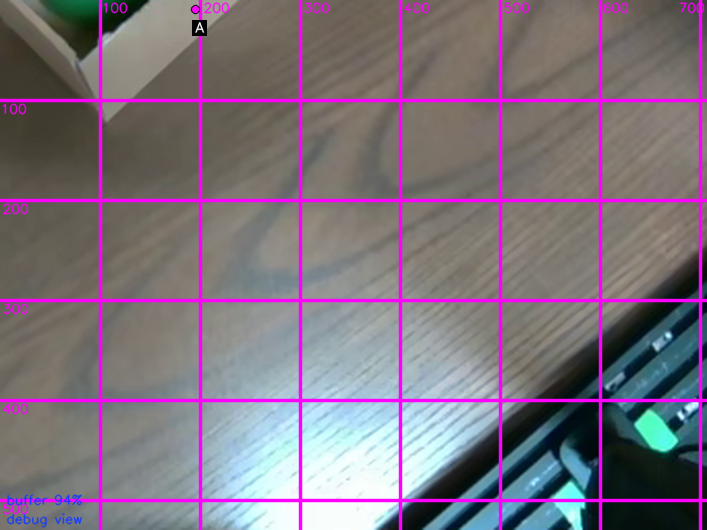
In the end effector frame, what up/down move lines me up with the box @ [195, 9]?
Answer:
Up 25 millimetres
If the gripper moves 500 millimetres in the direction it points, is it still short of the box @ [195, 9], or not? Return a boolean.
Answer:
False
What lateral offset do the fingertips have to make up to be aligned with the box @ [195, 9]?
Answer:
Left 41 millimetres
